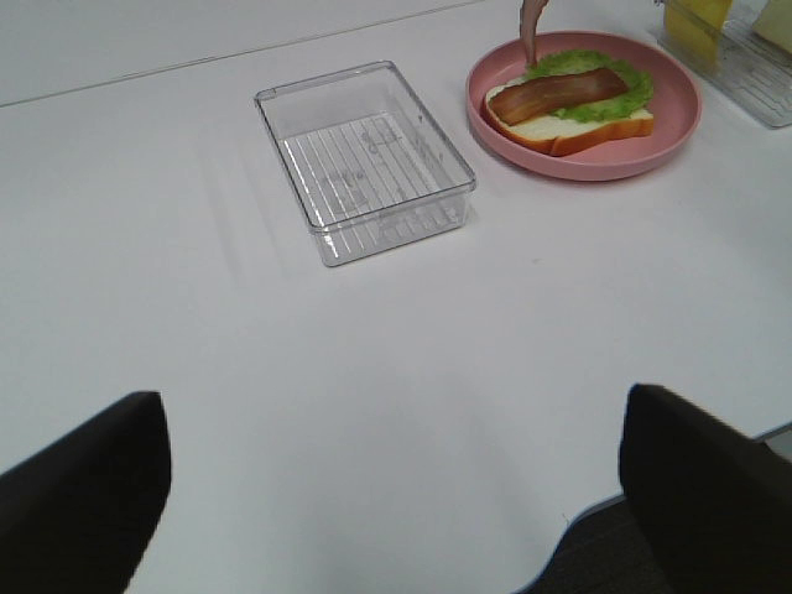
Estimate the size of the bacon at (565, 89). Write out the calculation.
Actual size: about 12.6 cm
Endpoints: (493, 110), (618, 75)
Size in pixels = sqrt((618 - 493)^2 + (110 - 75)^2) = 130 px
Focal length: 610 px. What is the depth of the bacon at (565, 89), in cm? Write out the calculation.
Distance from the camera = focal length * actual size / size in pixels = 610 * 12.6 / 130 = 59.1 cm
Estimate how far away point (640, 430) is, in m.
0.113
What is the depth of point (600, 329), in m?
0.430
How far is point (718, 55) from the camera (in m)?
0.602
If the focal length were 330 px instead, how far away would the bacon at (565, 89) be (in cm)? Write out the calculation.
Distance from the camera = focal length * actual size / size in pixels = 330 * 12.6 / 130 = 32.0 cm
